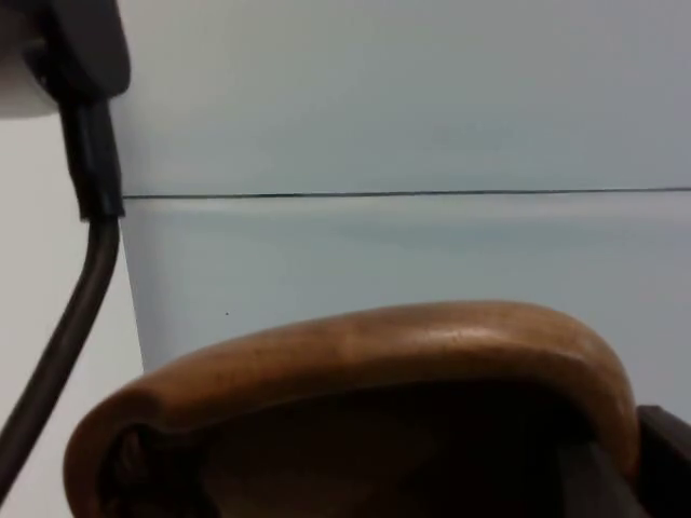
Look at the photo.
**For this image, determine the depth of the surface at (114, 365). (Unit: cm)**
58.8 cm.

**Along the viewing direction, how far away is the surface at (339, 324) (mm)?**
109 mm.

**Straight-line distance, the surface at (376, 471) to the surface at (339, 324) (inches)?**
1.4 in.

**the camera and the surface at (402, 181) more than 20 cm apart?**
Yes.

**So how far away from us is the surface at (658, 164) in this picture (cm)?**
46.4 cm.

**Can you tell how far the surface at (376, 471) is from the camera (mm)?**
128 mm.

